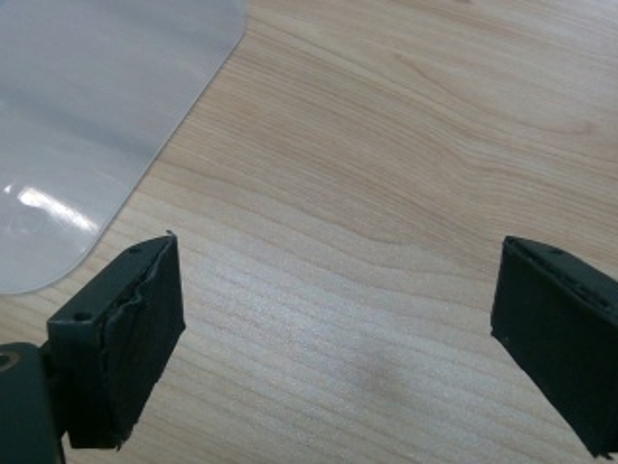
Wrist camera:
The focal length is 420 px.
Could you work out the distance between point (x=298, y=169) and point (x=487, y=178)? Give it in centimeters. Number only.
8
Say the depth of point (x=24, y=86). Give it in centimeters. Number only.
18
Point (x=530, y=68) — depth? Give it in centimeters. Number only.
21
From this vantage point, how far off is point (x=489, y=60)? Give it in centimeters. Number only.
21
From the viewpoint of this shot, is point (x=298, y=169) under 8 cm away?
no
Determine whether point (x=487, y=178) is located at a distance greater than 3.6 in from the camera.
yes
